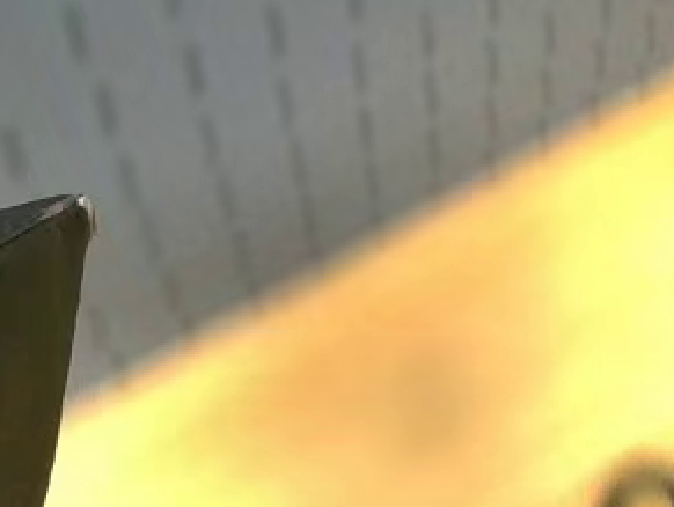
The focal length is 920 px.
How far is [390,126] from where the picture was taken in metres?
0.284

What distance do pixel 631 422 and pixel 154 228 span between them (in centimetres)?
14.8

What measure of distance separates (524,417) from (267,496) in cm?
7.8

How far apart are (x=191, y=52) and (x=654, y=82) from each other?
0.196 metres

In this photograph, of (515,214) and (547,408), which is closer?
(547,408)

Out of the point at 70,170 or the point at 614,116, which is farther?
the point at 614,116

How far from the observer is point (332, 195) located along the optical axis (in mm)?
290

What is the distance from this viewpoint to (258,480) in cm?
27.4

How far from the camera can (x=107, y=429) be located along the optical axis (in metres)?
0.291

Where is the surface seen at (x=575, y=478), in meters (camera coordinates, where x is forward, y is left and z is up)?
(0.263, -0.066, -0.062)

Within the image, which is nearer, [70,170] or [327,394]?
[70,170]

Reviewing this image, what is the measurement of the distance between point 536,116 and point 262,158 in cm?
10.8

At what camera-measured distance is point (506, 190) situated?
32.4 cm

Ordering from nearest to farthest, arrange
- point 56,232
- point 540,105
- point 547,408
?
point 56,232
point 547,408
point 540,105

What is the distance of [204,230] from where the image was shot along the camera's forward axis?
272 mm

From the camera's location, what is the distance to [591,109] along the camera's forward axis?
33.3 centimetres

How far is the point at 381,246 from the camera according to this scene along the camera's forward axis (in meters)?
0.317

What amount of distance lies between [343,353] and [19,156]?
12.2cm

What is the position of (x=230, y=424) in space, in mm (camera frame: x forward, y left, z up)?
(286, 33, -52)

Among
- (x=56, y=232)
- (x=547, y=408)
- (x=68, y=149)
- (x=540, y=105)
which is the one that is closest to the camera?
(x=56, y=232)

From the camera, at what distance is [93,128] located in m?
0.227

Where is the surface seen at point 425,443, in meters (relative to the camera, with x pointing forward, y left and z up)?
(0.274, -0.025, -0.055)
